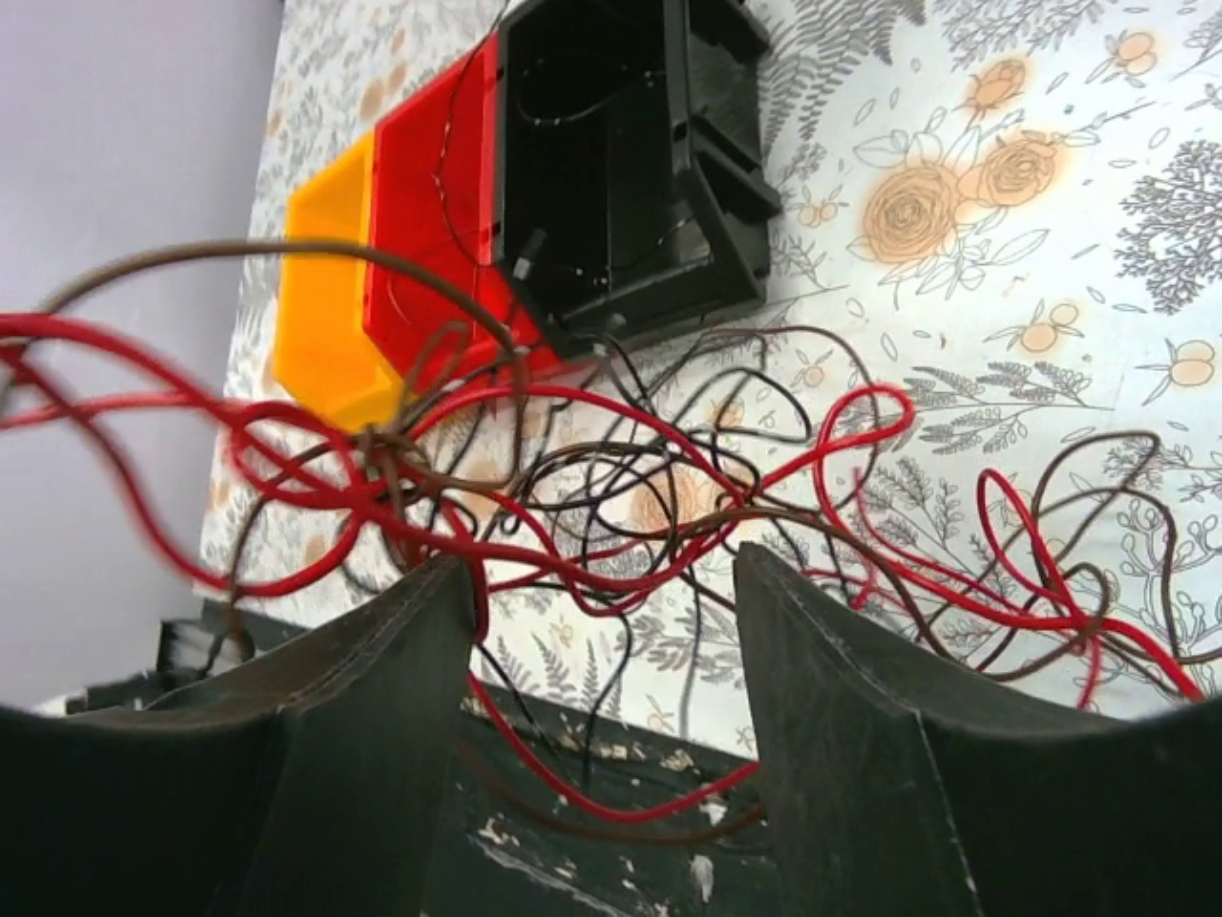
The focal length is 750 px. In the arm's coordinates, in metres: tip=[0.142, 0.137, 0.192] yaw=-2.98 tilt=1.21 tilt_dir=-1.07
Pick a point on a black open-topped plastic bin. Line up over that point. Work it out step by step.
Black open-topped plastic bin: pixel (638, 205)
Going straight down, the gripper lands at: (935, 593)
Gap right in the picture ≈ -0.139 m
Gap up in the picture ≈ 0.213 m
Picture right, in the arm's axes = (cos(yaw), sin(yaw)) = (cos(-2.98), sin(-2.98)) = (-0.987, -0.161)
Picture up, in the arm's axes = (-sin(yaw), cos(yaw)) = (0.161, -0.987)
Move = gap right × picture right + gap up × picture up = -0.139 × (-0.987, -0.161) + 0.213 × (0.161, -0.987) = (0.171, -0.188) m
Goal = tip + move = (0.142, 0.137) + (0.171, -0.188) = (0.313, -0.051) m
Length of the move = √(0.171² + (-0.188)²) = 0.254 m
Lined up already (within 0.02 m)? 0.254 ≥ 0.02, so no
